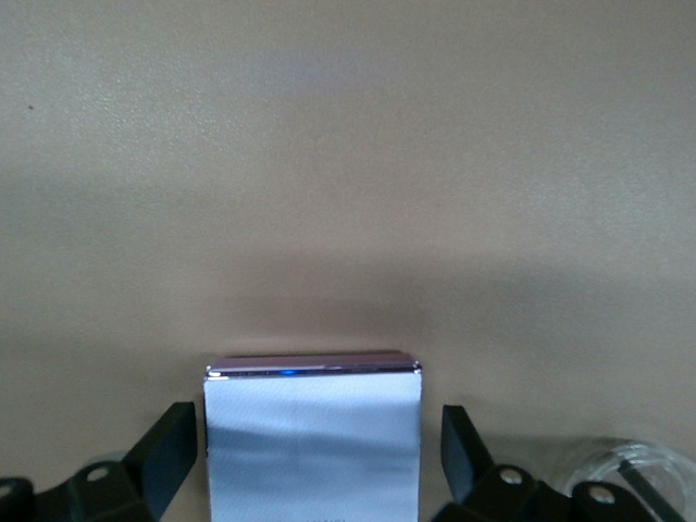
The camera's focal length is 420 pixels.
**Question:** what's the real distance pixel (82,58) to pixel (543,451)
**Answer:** 22.2 cm.

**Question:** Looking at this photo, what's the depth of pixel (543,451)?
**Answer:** 16.8 cm.

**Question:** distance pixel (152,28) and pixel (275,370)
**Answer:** 12.2 cm.

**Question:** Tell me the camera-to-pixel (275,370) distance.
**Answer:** 14.7 cm.

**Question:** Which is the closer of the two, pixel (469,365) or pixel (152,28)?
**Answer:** Pixel (152,28).

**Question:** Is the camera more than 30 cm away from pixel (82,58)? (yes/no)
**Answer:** No.

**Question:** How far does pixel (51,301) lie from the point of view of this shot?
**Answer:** 14.7 cm.

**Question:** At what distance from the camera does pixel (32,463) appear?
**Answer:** 15.5 cm.

